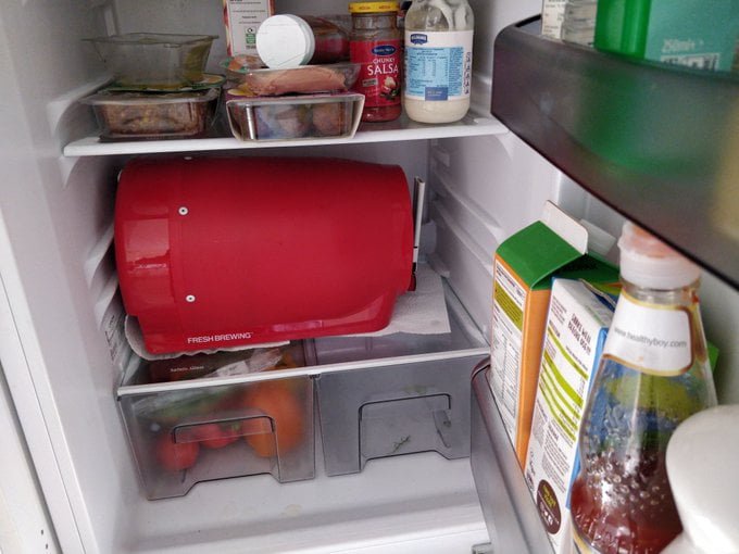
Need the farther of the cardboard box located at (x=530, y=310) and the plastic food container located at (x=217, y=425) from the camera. The plastic food container
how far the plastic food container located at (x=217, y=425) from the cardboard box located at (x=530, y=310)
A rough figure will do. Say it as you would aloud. Four hundred fifteen millimetres
